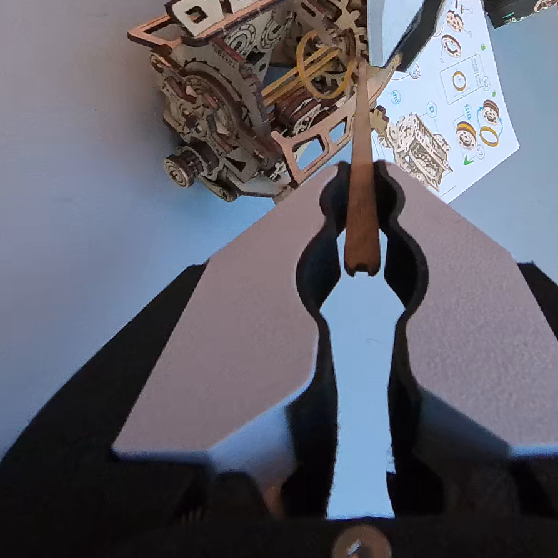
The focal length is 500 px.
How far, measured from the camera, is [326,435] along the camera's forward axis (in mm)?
245

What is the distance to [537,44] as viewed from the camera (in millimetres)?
349

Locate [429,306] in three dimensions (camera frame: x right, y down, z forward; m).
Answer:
(0.027, 0.004, 0.083)

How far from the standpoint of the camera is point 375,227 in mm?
120

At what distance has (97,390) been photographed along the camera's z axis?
0.264 ft

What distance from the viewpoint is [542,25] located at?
0.351 m

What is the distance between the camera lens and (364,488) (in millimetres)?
269

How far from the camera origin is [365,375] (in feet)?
0.878

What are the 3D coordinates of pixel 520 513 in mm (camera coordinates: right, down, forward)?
(29, 28, 60)

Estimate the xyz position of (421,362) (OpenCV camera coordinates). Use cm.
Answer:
(2.2, 1.2, 7.5)

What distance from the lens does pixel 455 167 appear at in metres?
0.300

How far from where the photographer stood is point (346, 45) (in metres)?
0.174
